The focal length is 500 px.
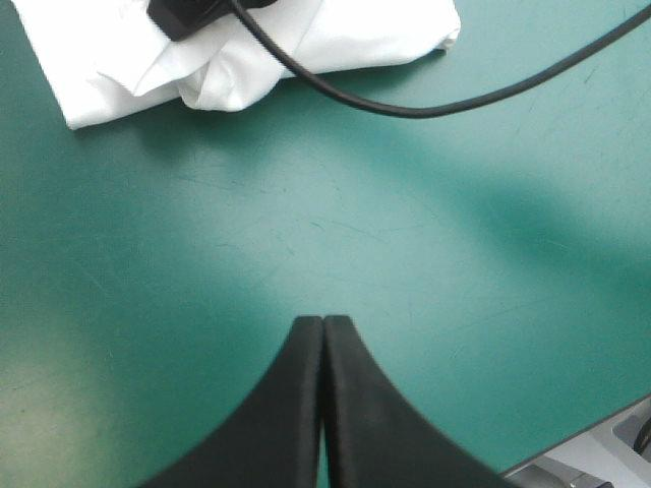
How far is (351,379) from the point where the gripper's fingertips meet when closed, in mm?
34

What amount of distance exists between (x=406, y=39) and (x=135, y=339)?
26.6 centimetres

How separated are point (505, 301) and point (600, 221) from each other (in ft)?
0.32

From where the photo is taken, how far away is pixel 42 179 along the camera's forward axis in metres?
0.32

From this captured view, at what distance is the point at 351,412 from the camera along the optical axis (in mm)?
77

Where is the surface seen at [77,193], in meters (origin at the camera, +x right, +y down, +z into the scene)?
(-0.154, -0.016, 0.321)

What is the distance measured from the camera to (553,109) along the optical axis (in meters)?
0.38

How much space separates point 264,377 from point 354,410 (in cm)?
1.8

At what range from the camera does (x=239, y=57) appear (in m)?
0.31

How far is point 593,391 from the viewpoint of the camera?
0.35 meters

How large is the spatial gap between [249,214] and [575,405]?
0.26 metres

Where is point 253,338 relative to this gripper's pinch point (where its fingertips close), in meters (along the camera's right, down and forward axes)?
(-0.045, 0.045, 0.204)

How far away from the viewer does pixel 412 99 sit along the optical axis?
1.203 ft

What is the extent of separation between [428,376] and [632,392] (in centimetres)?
15.0

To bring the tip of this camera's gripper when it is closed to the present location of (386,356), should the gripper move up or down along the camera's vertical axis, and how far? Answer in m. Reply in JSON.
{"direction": "down", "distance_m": 0.060}

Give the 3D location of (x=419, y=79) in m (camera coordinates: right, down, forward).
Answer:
(0.072, -0.102, 0.370)

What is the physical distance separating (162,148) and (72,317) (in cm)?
11.9

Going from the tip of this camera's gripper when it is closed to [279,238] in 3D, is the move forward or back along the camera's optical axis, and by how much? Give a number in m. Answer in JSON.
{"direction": "forward", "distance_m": 0.216}

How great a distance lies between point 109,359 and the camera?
309mm

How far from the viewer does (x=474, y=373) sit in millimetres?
343

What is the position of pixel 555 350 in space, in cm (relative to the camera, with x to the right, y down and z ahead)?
(16.3, 9.2, 35.4)

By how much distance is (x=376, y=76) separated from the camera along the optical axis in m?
0.36
